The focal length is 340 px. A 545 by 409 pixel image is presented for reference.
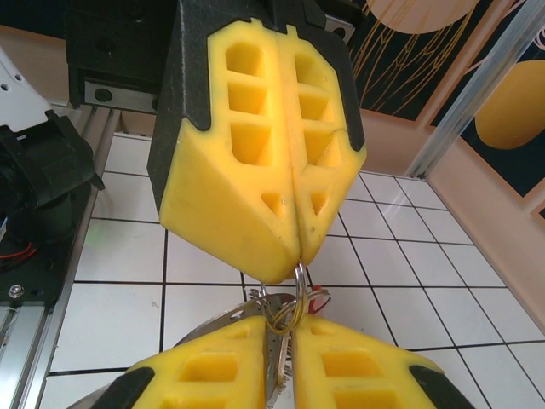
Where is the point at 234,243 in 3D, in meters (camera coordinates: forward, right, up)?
(0.081, -0.009, -0.008)

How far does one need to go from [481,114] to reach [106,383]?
0.848 meters

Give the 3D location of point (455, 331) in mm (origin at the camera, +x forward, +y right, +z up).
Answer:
(495, 272, -183)

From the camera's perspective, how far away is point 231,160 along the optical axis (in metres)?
0.072

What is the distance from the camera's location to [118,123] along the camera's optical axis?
62.2 centimetres

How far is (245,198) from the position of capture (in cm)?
7.1

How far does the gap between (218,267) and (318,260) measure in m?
0.156

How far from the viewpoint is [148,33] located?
0.103 meters

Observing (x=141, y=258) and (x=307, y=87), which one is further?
(x=141, y=258)

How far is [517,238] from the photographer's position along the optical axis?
64.9 centimetres

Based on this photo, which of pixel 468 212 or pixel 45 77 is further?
pixel 468 212

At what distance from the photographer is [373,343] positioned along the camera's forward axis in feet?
0.234

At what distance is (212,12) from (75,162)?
315 millimetres

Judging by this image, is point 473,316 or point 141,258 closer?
point 141,258

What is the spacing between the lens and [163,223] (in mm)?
89

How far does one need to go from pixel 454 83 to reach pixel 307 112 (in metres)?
0.789

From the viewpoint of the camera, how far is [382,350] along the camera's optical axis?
6.9cm
